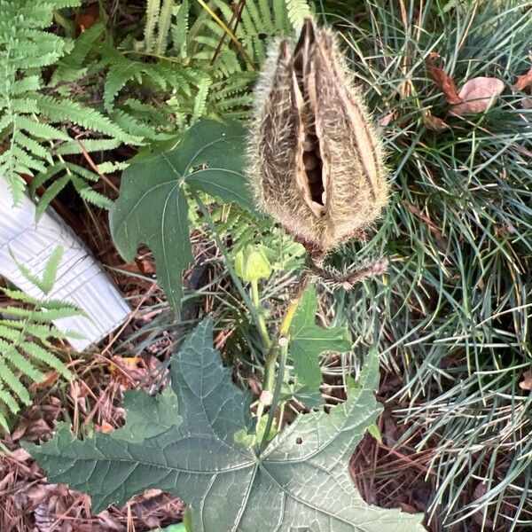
Ignore everything else; how wide is the hairy seed pod near (314, 144)? I need it in centimeters. -> 4.0
Now determine: the hairy seed pod near (314, 144) or the green lobed leaf near (233, 464), which is farther from the camera? -> green lobed leaf
What does the hairy seed pod near (314, 144) measure lengthwise? I need it in centimeters. -> 7.0
how long is the green lobed leaf near (233, 464)
I need it in centimeters. -> 15.7
